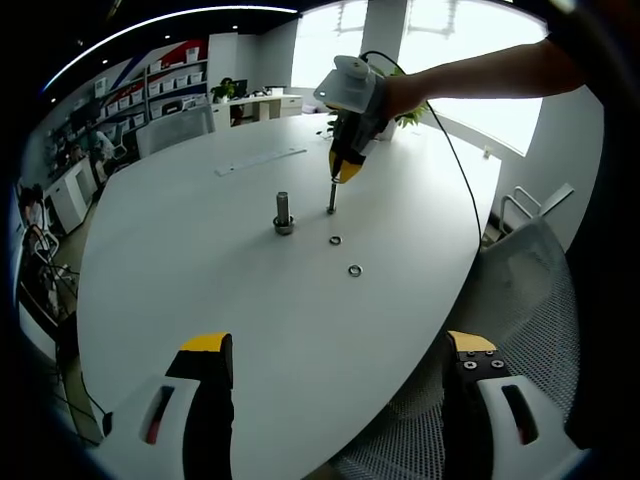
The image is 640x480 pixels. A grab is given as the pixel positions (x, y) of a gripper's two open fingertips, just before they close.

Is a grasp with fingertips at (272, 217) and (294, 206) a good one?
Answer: Yes

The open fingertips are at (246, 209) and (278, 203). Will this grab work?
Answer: No

